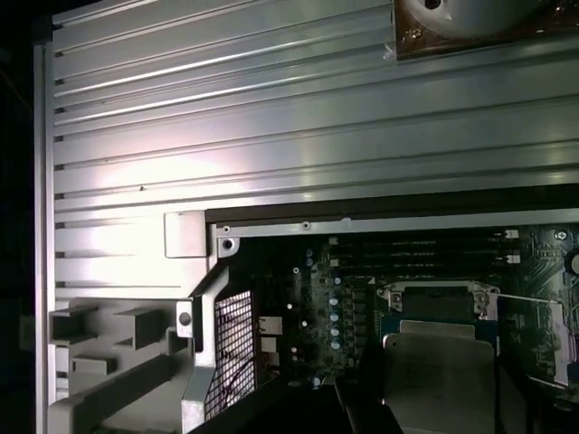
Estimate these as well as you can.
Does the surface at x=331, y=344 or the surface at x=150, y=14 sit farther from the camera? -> the surface at x=150, y=14
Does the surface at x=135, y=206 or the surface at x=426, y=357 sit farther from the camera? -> the surface at x=135, y=206
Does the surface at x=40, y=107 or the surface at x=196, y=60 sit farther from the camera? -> the surface at x=40, y=107
